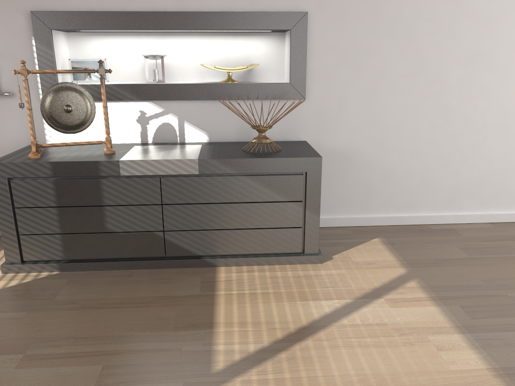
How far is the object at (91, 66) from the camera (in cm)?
277.9
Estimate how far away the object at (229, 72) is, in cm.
285.5
